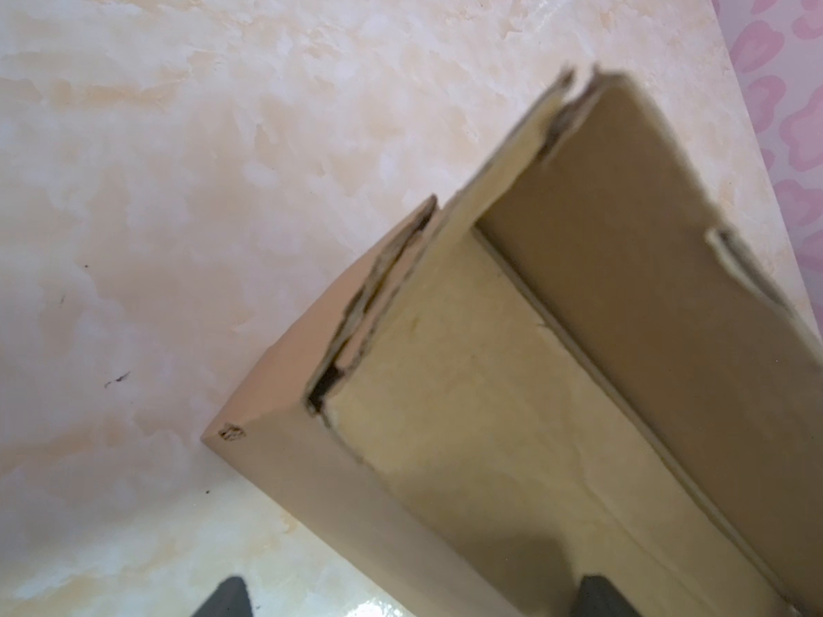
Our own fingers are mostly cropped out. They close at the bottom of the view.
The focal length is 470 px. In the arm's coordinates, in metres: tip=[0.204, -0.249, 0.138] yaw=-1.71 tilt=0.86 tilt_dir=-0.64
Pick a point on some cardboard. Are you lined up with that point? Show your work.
Cardboard: pixel (466, 420)
Where the gripper would land, going straight down: (257, 533)
Error right in the image ~ 0.005 m
Error up in the image ~ 0.034 m
Image right, in the arm's axes = (cos(yaw), sin(yaw)) = (cos(-1.71), sin(-1.71)) = (-0.139, -0.990)
Image up, in the arm's axes = (-sin(yaw), cos(yaw)) = (0.990, -0.139)
Move = error right * image right + error up * image up = 0.005 * (-0.139, -0.990) + 0.034 * (0.990, -0.139) = (0.033, -0.010) m
New position = tip + move = (0.204, -0.249) + (0.033, -0.010) = (0.237, -0.259) m
Length of the move = sqrt(0.033**2 + (-0.010)**2) = 0.034 m
Lined up (within 0.02 m)? 0.034 >= 0.02, so no
